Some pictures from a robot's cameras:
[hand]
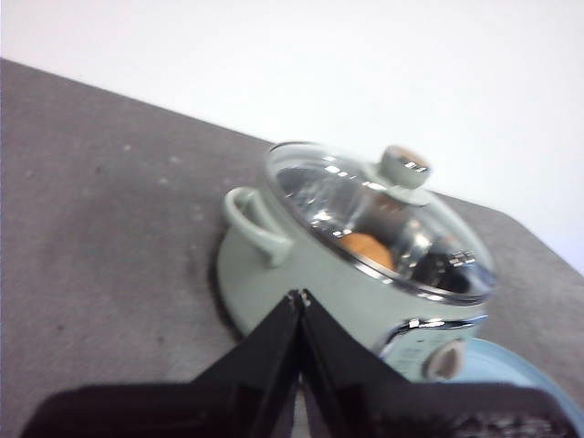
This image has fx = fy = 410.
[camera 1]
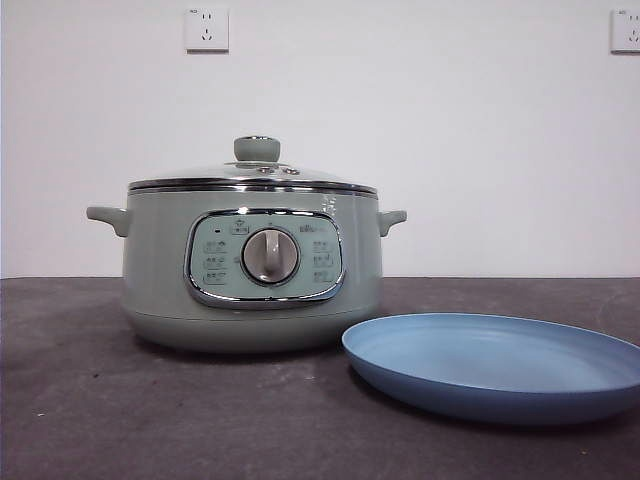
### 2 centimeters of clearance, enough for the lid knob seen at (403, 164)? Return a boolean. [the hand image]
False

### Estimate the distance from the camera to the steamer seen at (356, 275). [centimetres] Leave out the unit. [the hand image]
28.6

